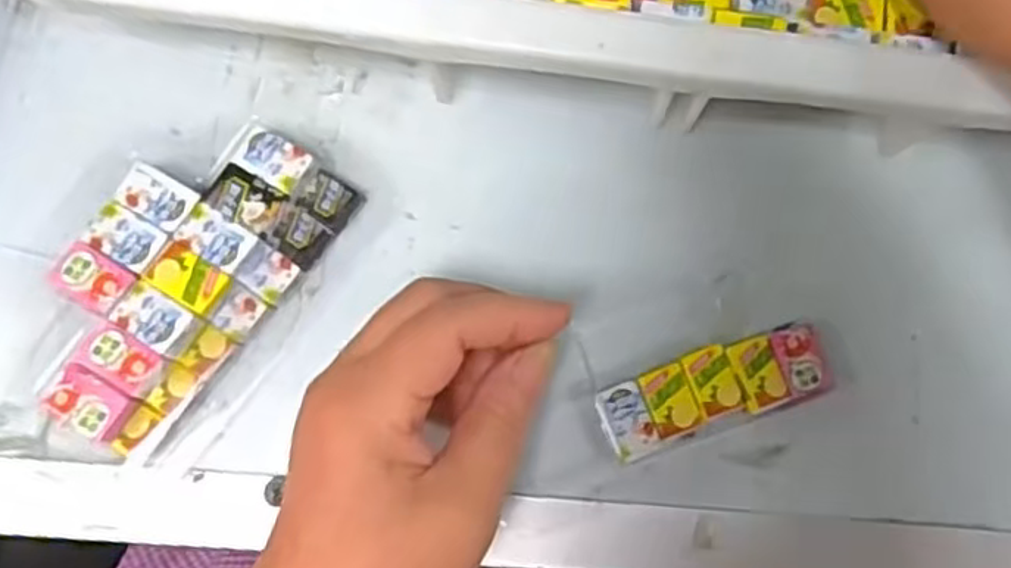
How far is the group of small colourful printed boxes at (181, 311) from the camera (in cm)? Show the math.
Edges: (288, 136), (47, 422)
Actual size: about 13.0 cm
Size in the image = sqrt((288 - 47)^2 + (422 - 136)^2) = 374 px
Focal length: about 880 px
Distance = focal length * actual size / size in the image = 880 * 13.0 / 374 = 30.6 cm
